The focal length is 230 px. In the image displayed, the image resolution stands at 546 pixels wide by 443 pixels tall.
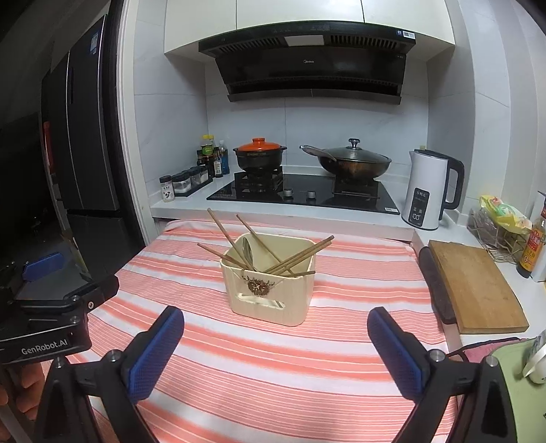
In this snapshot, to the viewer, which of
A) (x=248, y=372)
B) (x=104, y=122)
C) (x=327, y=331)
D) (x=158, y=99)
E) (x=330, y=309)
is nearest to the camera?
(x=248, y=372)

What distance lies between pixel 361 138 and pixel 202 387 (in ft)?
4.023

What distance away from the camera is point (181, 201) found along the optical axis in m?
0.915

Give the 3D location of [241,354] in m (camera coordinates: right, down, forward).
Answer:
(-0.055, 0.232, 0.344)

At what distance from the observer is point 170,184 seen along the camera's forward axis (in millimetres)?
909

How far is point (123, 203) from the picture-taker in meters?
0.837

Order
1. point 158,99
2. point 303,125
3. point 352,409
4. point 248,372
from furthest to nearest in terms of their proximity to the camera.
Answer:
1. point 303,125
2. point 158,99
3. point 248,372
4. point 352,409

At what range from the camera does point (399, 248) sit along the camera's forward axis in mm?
609

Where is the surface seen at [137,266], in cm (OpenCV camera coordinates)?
(-41.1, 12.9, 58.6)

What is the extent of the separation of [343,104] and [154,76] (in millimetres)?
939

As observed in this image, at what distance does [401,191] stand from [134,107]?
49.04 inches

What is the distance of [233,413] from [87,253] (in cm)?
161.4

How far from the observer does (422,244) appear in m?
0.539

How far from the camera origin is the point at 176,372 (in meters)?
0.300

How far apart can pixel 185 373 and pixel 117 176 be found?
831mm

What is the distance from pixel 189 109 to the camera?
1072mm

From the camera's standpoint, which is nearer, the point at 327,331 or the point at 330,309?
the point at 327,331

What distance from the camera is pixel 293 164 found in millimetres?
1254

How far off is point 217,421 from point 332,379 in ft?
0.636

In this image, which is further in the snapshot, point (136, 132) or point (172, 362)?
point (136, 132)

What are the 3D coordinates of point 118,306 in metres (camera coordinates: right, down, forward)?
(-0.384, 0.201, 0.431)

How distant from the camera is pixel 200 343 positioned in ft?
1.189

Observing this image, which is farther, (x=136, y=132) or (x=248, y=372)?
(x=136, y=132)
